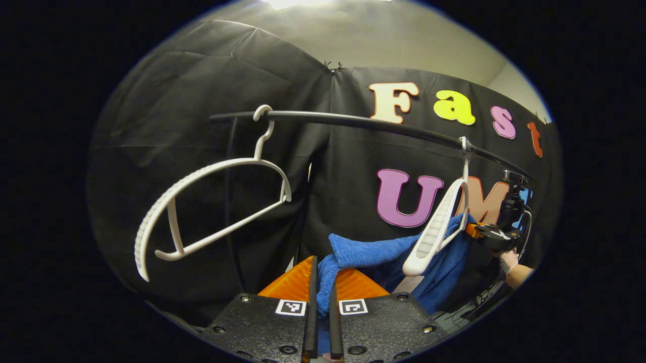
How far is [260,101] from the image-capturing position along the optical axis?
501mm

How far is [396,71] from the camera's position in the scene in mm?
677

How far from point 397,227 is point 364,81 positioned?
0.955 meters

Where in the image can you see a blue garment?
(388, 254)

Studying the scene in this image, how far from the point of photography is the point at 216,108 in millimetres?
366

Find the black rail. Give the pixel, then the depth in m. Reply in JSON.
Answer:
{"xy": [353, 121], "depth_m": 0.192}

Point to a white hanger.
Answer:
[435, 229]

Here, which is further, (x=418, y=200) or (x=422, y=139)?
(x=418, y=200)

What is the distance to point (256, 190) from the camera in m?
0.578

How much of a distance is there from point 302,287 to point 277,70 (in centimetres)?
79.1

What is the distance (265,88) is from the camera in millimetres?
499

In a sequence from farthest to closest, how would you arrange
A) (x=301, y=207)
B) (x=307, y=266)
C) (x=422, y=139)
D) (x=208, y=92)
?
(x=301, y=207)
(x=208, y=92)
(x=422, y=139)
(x=307, y=266)

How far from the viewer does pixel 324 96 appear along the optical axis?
0.843 meters

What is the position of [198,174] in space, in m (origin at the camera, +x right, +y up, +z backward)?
(-0.101, 0.008, -0.102)

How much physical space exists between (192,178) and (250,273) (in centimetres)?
71.8

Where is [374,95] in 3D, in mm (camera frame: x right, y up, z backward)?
(291, 569, -751)

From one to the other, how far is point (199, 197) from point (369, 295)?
505 millimetres

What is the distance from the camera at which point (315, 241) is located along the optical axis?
0.867 meters

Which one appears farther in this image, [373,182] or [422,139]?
[373,182]

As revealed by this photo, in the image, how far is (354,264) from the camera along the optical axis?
0.112m
